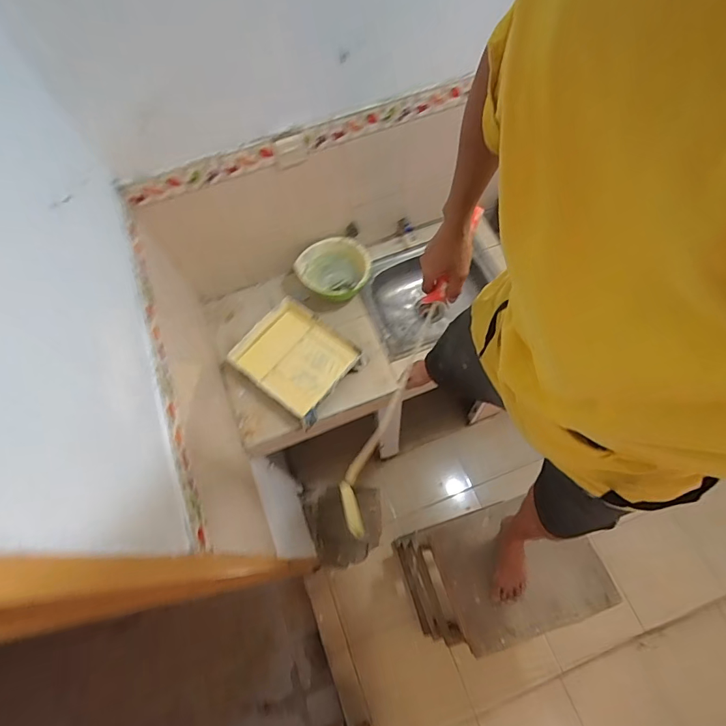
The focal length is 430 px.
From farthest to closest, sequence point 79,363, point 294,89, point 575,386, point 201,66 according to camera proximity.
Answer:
point 294,89 → point 79,363 → point 201,66 → point 575,386

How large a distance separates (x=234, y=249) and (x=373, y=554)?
1.393 meters

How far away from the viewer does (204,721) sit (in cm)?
192.7

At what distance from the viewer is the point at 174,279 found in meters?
1.323

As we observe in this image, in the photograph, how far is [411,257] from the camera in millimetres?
1610

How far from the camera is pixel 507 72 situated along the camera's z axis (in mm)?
196

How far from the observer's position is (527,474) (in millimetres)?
2056

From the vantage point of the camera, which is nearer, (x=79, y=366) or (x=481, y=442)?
(x=79, y=366)

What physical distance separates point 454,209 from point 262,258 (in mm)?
981

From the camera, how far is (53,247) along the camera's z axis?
719mm

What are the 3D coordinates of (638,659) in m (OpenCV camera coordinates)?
(1.331, 1.429, 2.077)

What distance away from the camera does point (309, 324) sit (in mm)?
1407

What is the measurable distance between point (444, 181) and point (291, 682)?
7.044ft

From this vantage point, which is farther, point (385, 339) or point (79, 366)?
point (385, 339)

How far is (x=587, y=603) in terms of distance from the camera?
1.137m

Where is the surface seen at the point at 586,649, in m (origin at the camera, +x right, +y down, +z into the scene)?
(0.961, 1.230, 1.849)

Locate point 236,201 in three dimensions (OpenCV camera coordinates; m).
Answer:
(-0.352, -0.450, 1.196)

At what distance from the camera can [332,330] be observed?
4.604 feet

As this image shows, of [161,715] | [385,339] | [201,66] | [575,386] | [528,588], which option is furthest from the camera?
[161,715]

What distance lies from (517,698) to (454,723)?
0.919 ft

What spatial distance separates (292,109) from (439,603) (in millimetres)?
1716

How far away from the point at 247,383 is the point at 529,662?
166.9cm

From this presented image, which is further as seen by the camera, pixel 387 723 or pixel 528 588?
pixel 387 723
